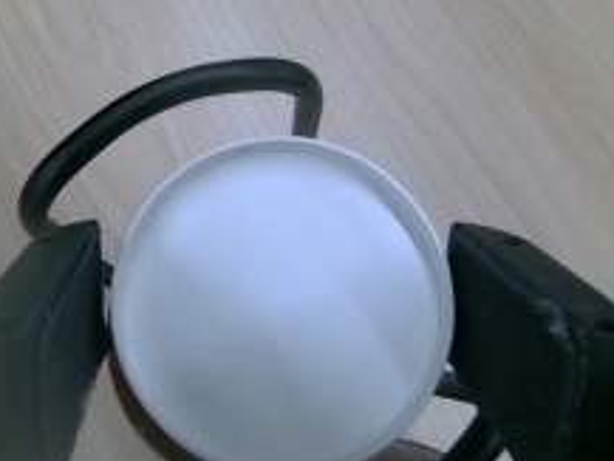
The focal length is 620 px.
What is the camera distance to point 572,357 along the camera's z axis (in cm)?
7.2

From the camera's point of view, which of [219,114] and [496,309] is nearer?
[496,309]

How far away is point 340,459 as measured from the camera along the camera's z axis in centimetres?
8.3

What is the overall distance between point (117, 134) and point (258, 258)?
0.162 ft

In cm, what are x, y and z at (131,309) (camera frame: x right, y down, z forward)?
(-2.4, 1.1, 8.3)

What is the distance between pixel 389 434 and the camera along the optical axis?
0.08m

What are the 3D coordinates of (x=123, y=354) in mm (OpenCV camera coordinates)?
(-25, 17, 82)

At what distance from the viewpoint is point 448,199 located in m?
0.25

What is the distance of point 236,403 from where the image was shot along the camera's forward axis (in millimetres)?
82

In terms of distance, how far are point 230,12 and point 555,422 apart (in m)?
0.23

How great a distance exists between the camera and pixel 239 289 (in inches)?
3.32

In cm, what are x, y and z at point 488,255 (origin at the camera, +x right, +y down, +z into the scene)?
(2.5, 0.4, 9.0)

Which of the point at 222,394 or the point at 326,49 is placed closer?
the point at 222,394

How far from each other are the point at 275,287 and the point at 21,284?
34 mm

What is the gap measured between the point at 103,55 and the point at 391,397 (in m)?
0.22

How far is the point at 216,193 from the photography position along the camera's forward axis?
87 mm

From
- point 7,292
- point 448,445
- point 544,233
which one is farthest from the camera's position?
point 544,233

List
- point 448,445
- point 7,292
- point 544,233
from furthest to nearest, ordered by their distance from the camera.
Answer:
point 544,233 → point 448,445 → point 7,292

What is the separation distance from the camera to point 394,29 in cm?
26.5

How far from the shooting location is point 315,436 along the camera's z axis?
0.08m

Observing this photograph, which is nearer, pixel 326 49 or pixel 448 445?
pixel 448 445

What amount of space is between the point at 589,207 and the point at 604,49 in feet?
0.22

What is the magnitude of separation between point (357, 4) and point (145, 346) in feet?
0.72
